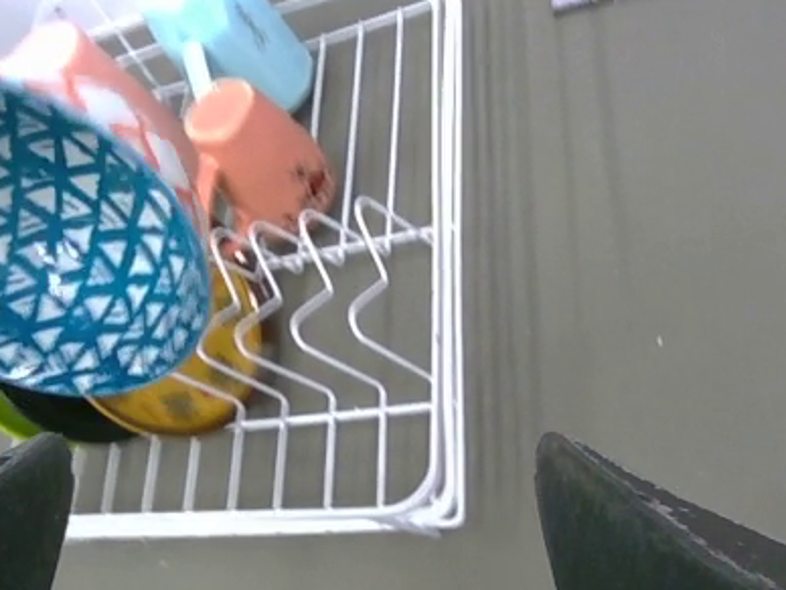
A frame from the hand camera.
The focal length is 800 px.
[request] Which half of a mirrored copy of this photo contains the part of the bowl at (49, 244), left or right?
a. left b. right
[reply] b. right
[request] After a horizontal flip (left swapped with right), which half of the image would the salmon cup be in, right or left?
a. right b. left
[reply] a. right
